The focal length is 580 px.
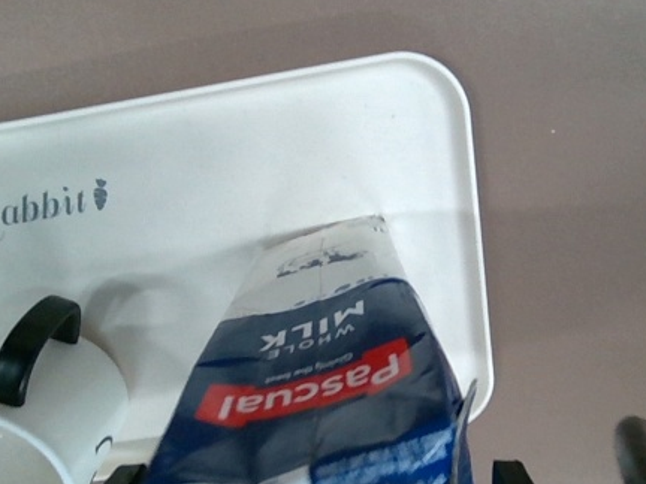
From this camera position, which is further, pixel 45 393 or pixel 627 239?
pixel 627 239

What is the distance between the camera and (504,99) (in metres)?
0.28

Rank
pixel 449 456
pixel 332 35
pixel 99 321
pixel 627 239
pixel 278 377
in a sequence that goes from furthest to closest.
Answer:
pixel 99 321, pixel 627 239, pixel 332 35, pixel 278 377, pixel 449 456

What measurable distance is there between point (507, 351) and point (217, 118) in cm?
20.8

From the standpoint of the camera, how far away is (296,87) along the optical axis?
11.14 inches

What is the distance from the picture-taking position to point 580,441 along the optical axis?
356 mm

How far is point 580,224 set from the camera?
1.003 ft

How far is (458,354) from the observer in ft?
1.08

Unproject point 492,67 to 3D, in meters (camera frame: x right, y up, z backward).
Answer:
(0.083, 0.085, -0.280)

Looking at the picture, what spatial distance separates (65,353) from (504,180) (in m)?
0.25

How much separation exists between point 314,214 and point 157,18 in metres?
0.12

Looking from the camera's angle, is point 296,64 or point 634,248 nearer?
point 296,64

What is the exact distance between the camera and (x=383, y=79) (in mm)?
280

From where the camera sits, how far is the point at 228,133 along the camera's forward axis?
0.956ft

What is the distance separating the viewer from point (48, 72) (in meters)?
0.29

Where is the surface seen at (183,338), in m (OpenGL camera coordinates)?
(-0.079, -0.055, -0.332)

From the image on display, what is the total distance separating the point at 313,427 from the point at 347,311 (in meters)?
0.06
